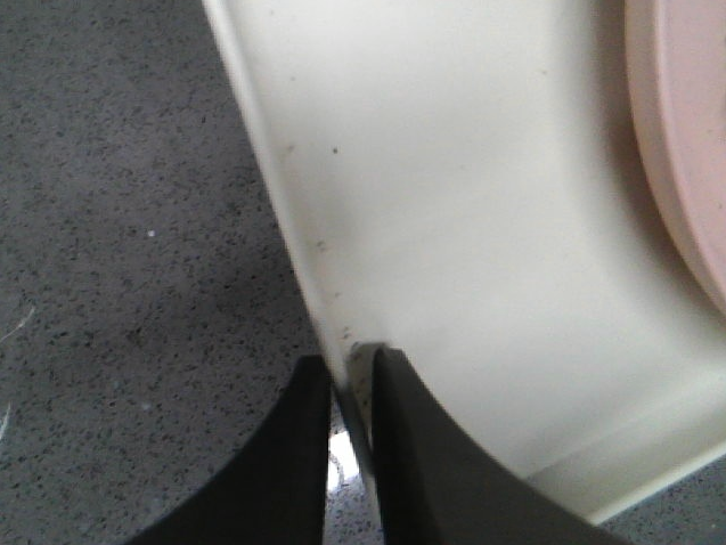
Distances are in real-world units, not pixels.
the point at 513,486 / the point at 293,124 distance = 8.4 centimetres
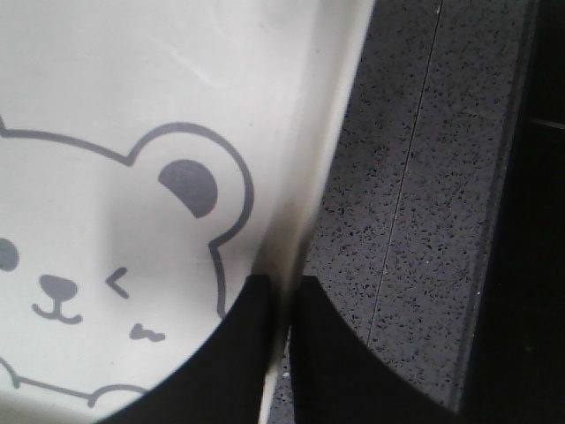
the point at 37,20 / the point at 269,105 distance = 6.3 centimetres
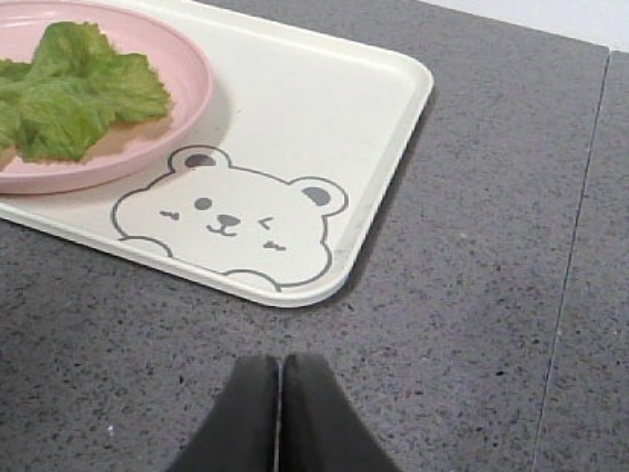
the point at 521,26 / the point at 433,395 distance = 42.3 centimetres
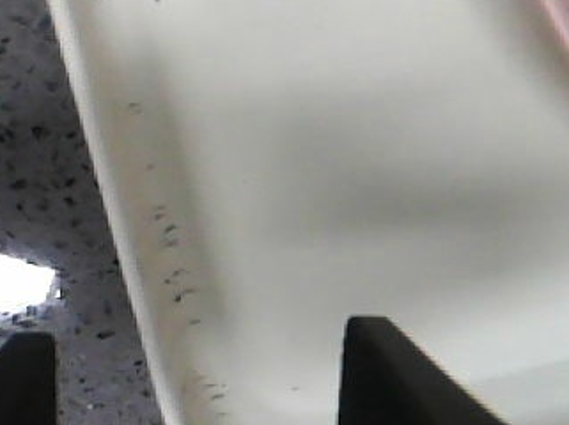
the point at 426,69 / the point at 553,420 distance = 7.4 centimetres
